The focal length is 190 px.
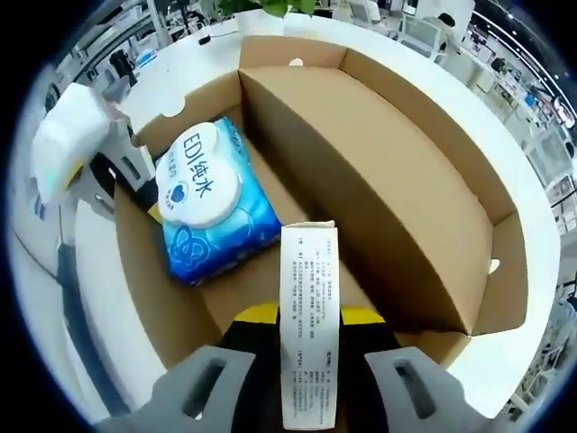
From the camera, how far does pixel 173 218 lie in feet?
0.390

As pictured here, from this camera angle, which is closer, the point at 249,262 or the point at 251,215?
the point at 251,215

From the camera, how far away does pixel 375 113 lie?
14.5cm

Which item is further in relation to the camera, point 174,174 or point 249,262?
point 249,262

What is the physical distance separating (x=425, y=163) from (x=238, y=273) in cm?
18.8

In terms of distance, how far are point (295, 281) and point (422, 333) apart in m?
0.106

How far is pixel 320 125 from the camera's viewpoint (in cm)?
10.7

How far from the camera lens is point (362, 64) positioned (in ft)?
0.572

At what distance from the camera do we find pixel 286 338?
81 millimetres

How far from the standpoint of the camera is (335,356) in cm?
7.4

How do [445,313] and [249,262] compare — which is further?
[249,262]

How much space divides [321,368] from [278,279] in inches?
3.79

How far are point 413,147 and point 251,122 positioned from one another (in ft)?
0.560

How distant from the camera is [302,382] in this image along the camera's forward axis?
0.070 metres

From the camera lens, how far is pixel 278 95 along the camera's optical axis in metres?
0.118

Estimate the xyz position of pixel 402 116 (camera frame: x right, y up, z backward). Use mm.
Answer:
(111, 114, -165)

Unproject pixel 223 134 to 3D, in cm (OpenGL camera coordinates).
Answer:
(-7.0, 7.7, -14.9)

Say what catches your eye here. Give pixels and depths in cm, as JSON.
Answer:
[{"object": "open shoe box", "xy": [433, 135], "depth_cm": 15.5}]
